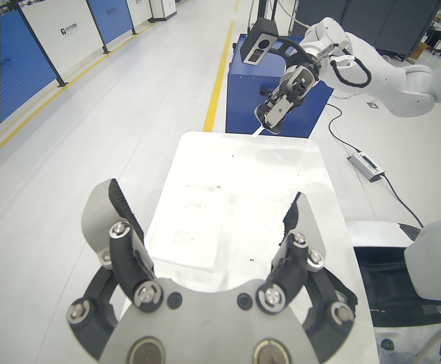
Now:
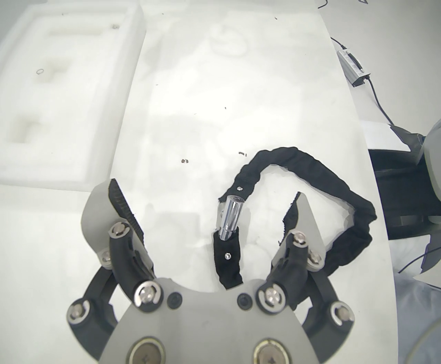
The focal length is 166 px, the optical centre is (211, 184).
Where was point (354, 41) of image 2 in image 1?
[368, 143]
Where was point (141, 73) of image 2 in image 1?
[228, 208]
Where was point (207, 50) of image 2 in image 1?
[261, 196]
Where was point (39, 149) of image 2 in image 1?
[189, 248]
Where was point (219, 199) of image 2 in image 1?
hidden
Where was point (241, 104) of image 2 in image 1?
[279, 229]
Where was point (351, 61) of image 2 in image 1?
[366, 162]
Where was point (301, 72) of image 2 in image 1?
[313, 210]
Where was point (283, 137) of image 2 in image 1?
hidden
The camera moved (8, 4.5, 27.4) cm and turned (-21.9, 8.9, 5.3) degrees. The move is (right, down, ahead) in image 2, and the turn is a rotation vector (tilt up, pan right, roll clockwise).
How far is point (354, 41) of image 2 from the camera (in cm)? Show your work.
Same point in image 1: (368, 143)
Lens distortion: too large to triangulate
Depth by eye ≈ 123.0 cm
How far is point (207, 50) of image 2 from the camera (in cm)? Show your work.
Same point in image 1: (261, 196)
Lens distortion: too large to triangulate
Depth by eye ≈ 27.7 cm
